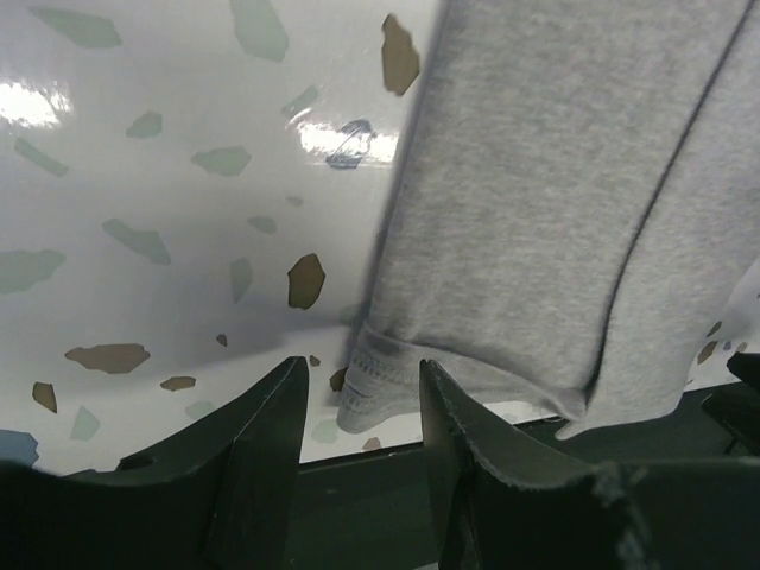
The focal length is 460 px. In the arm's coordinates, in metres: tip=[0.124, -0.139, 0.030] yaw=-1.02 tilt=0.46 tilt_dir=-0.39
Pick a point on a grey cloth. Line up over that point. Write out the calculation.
Grey cloth: at (561, 272)
Going straight down, the gripper lands at: (342, 327)
Offset right in the image: about 0.091 m
Offset up in the image: about 0.005 m
Image right, in the arm's axes = (cos(yaw), sin(yaw)) = (cos(-1.02), sin(-1.02)) = (0.523, -0.852)
Image up, in the arm's axes = (-sin(yaw), cos(yaw)) = (0.852, 0.523)
Move = offset right * image right + offset up * image up = 0.091 * (0.523, -0.852) + 0.005 * (0.852, 0.523) = (0.052, -0.075) m
Target = tip + move = (0.124, -0.139) + (0.052, -0.075) = (0.176, -0.214) m
Distance to move = sqrt(0.052^2 + (-0.075)^2) = 0.091 m
Lined up before the move (within 0.02 m)? 0.091 >= 0.02, so no
